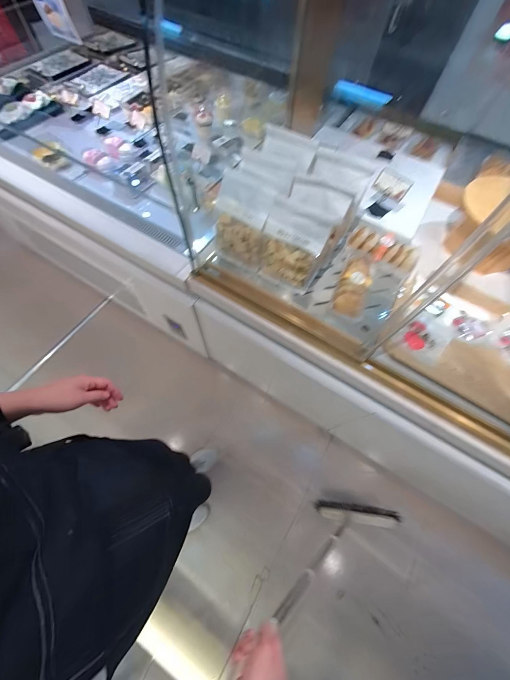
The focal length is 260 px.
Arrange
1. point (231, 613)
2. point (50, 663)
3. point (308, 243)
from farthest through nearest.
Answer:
point (231, 613)
point (308, 243)
point (50, 663)

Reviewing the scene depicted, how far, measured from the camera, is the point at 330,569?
1.079 meters

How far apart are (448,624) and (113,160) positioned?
212.3 centimetres

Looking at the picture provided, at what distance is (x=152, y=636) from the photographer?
0.929 meters

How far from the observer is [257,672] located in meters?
0.356

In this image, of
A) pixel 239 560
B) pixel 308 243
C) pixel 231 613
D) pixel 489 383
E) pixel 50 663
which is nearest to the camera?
pixel 50 663

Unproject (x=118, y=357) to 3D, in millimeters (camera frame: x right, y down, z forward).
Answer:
(-723, 95, 1378)

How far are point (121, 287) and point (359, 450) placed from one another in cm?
142.1

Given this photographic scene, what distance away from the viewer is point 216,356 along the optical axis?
1.404 metres

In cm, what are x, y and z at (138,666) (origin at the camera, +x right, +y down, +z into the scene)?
(-34.9, 97.8, 77.8)

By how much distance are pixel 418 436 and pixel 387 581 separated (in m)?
0.713

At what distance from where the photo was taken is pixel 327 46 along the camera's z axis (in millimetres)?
719

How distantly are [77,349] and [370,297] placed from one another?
1.420 meters

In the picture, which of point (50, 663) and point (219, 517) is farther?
point (219, 517)

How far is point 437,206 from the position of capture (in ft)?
3.097

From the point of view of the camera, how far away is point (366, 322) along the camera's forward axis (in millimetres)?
648

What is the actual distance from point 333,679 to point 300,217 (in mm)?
1474

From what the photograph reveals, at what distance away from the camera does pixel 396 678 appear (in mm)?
872

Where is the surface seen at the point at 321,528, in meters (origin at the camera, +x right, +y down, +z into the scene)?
(0.275, 0.780, 1.073)

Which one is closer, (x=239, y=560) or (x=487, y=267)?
(x=487, y=267)

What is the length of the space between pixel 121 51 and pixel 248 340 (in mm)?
1751

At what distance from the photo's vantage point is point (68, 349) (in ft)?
4.461
